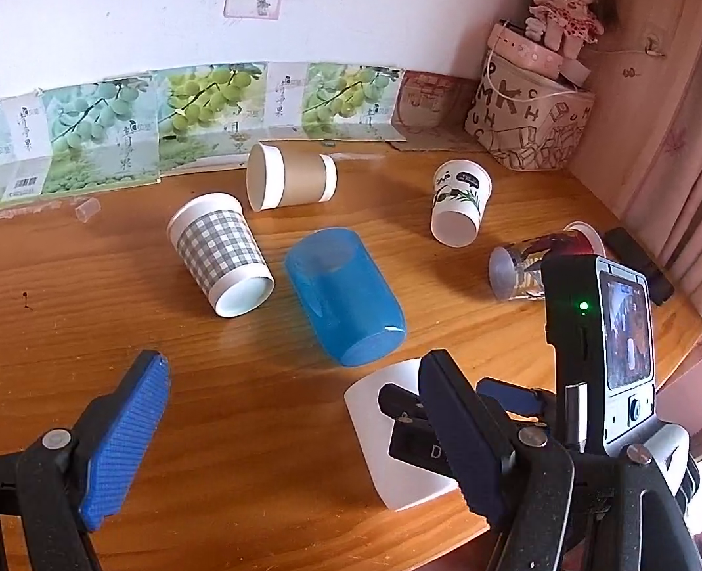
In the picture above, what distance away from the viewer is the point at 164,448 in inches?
9.35

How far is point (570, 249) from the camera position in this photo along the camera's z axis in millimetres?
369

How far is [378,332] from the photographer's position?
0.286 meters

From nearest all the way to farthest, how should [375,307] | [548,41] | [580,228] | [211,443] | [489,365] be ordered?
[211,443] → [375,307] → [489,365] → [580,228] → [548,41]

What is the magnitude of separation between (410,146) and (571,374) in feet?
1.671

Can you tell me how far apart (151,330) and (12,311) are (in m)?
0.140

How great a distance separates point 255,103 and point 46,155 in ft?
1.002

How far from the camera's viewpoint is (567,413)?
0.138m

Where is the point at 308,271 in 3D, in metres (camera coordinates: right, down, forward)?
(-0.032, -0.011, 0.311)

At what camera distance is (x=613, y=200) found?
61.6cm

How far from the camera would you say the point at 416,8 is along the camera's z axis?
0.485m

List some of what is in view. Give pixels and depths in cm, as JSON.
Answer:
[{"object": "basket", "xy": [526, 127], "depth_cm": 56.3}]

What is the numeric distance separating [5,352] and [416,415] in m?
0.315

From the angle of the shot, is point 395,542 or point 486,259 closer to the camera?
point 395,542

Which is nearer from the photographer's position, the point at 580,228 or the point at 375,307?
the point at 375,307

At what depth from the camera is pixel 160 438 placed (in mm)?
242

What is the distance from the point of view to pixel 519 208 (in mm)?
543

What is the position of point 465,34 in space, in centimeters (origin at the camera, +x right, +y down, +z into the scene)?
(20.2, -39.8, 54.8)
